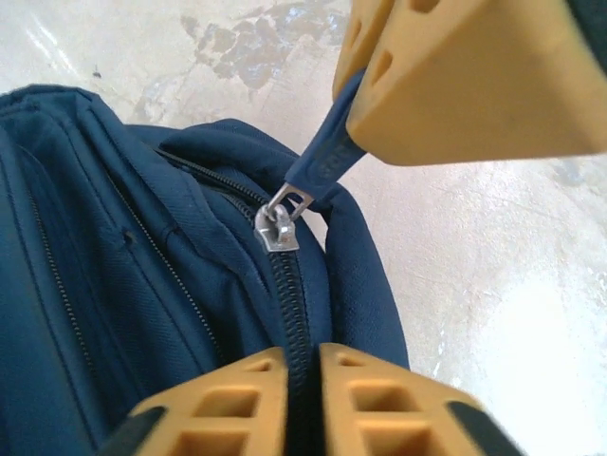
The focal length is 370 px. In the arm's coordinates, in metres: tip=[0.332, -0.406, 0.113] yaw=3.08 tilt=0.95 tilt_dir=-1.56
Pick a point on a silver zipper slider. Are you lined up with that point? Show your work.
Silver zipper slider: at (275, 227)
Where the gripper would land if it went straight down: (302, 360)
Error right in the image ~ -0.005 m
Error up in the image ~ 0.030 m
Image right, in the arm's axes = (cos(yaw), sin(yaw)) = (cos(3.08), sin(3.08)) = (-0.998, 0.062)
Image up, in the arm's axes = (-sin(yaw), cos(yaw)) = (-0.062, -0.998)
Move = error right * image right + error up * image up = -0.005 * (-0.998, 0.062) + 0.030 * (-0.062, -0.998) = (0.003, -0.030) m
Target = tip + move = (0.332, -0.406) + (0.003, -0.030) = (0.335, -0.436) m
Distance to move = sqrt(0.003**2 + (-0.030)**2) = 0.030 m
Lined up (within 0.02 m)? 0.030 >= 0.02, so no
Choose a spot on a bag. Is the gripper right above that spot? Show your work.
Bag: at (139, 282)
Where the gripper would land if it went straight down: (302, 360)
Error right in the image ~ -0.054 m
Error up in the image ~ 0.025 m
Image right, in the arm's axes = (cos(yaw), sin(yaw)) = (cos(3.08), sin(3.08)) = (-0.998, 0.062)
Image up, in the arm's axes = (-sin(yaw), cos(yaw)) = (-0.062, -0.998)
Move = error right * image right + error up * image up = -0.054 * (-0.998, 0.062) + 0.025 * (-0.062, -0.998) = (0.052, -0.028) m
Target = tip + move = (0.332, -0.406) + (0.052, -0.028) = (0.384, -0.434) m
Distance to move = sqrt(0.052**2 + (-0.028)**2) = 0.059 m
Lined up (within 0.02 m)? 0.059 >= 0.02, so no
